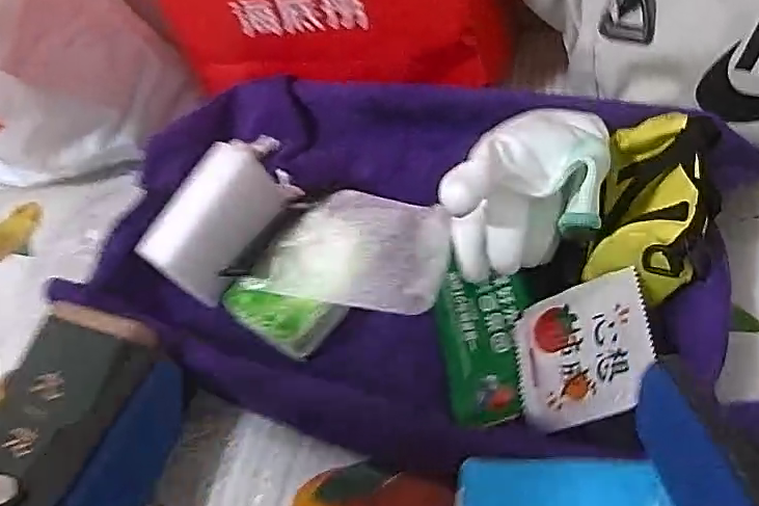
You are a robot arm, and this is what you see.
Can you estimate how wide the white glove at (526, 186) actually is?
The white glove at (526, 186) has a width of 8.2 cm.

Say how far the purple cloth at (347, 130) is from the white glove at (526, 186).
The purple cloth at (347, 130) and the white glove at (526, 186) sit about 16.6 cm from each other.

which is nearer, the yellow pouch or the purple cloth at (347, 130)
In the comparison between the yellow pouch and the purple cloth at (347, 130), the closer to the camera is the yellow pouch.

